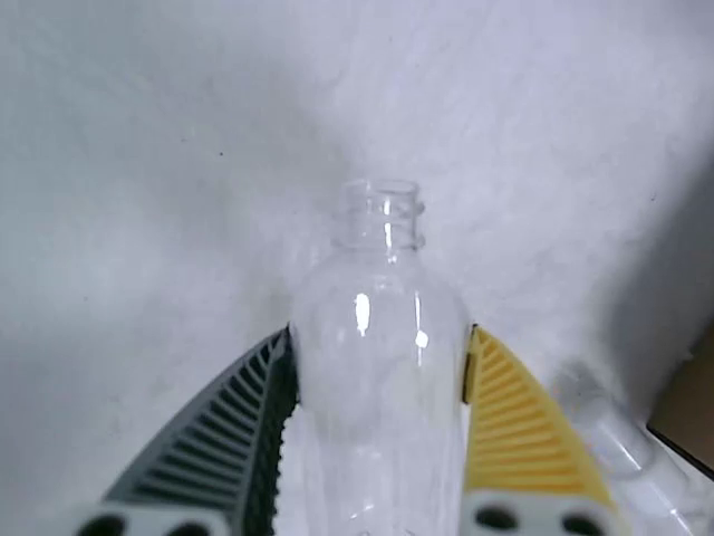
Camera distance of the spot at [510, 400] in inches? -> 4.2 in
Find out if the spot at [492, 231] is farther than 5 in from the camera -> yes
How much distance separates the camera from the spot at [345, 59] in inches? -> 6.6 in
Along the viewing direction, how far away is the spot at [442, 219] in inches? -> 6.9 in
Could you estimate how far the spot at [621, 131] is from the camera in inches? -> 6.9 in
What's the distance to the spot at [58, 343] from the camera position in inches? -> 6.7 in
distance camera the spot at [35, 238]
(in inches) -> 6.6 in
